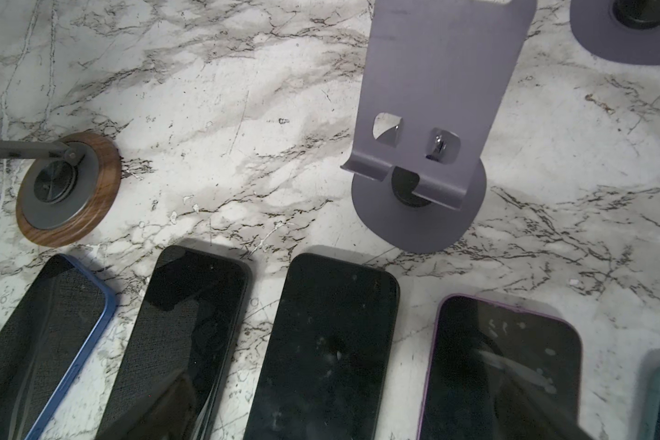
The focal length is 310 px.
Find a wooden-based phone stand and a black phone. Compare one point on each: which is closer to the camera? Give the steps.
Wooden-based phone stand: pixel (67, 191), depth ≈ 24.8 cm
Black phone: pixel (324, 369), depth ≈ 17.9 cm
Comparison: 17.9 < 24.8
Closer: black phone
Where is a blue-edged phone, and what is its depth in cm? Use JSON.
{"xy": [35, 345], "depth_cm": 22.1}
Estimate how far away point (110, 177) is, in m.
0.252
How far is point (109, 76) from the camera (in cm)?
29.6
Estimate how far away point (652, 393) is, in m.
0.153
